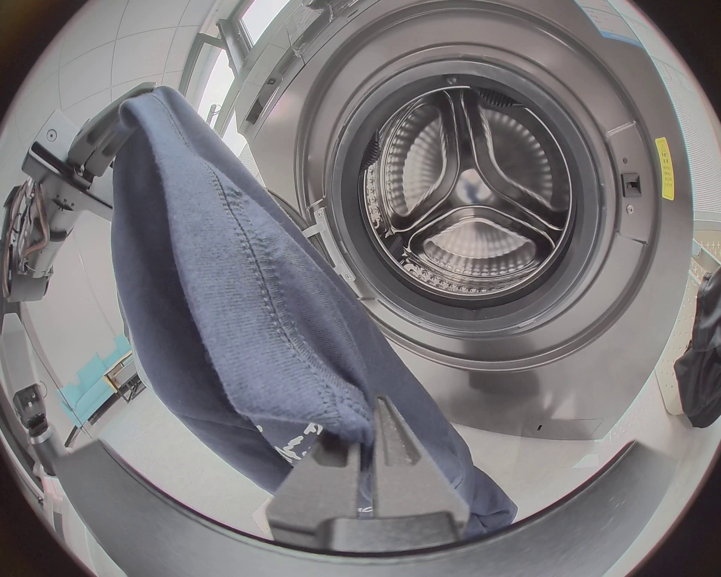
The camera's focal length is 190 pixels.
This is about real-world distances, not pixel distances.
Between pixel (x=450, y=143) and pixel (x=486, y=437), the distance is 65cm.
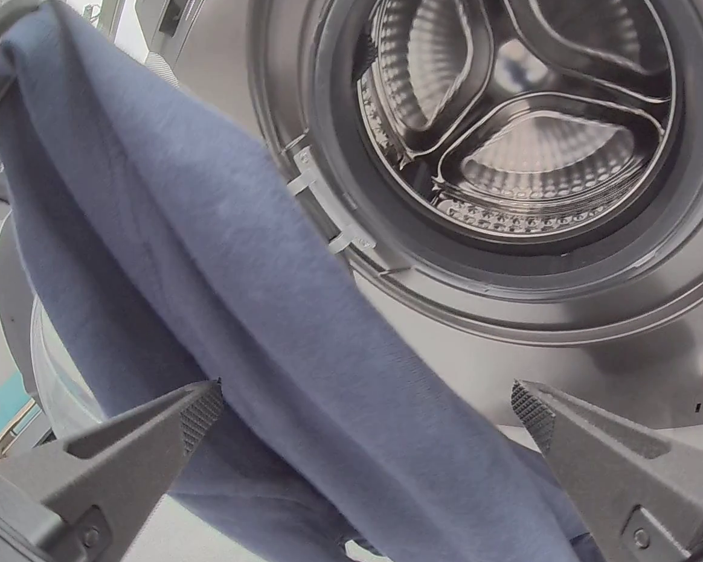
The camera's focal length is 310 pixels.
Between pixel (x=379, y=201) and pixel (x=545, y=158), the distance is 31cm.
